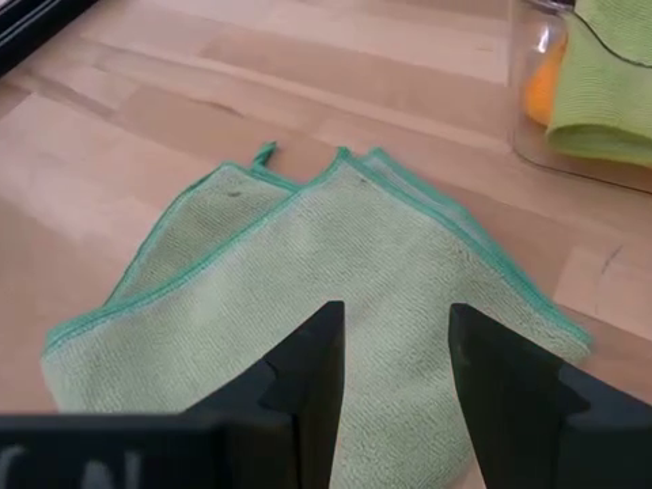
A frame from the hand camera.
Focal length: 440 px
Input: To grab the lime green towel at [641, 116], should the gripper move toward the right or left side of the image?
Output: right
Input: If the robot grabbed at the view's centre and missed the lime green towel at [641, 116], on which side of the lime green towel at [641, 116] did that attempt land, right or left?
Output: left
